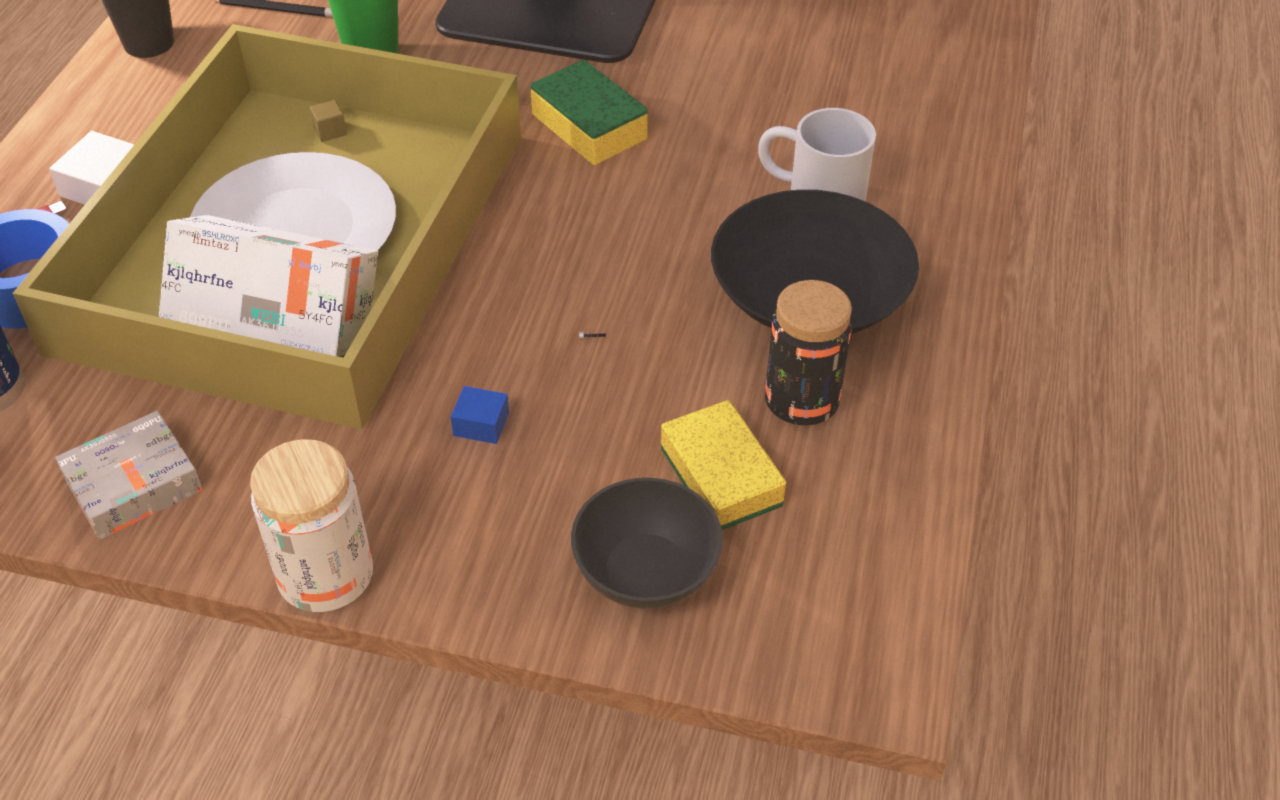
(1) Check if the jar at (311, 525) is closer to camera than the sponge at (589, 111).
Solution: Yes.
(2) Compute the norm of the vector from the mug at (829, 139) to the surface at (820, 190). In m, please.
Solution: 0.07
(3) Given the mug at (829, 139) and the bowl at (646, 542), return the one farther from the camera.
Solution: mug
(4) What's the distance to the surface at (187, 189) from the camera position (m)?
Solution: 1.41
(5) i need the depth for the surface at (323, 378)
In m, please.
Solution: 1.17
(6) Is the surface at (1082, 367) nearer to the point the photo was taken from than the surface at (811, 41)?
Solution: No.
(7) Where along the depth axis is the surface at (54, 183), counting from the camera (m)?
Solution: 1.39
(8) Find the distance between the jar at (311, 525) and the surface at (1082, 367). In m, please.
Solution: 1.66
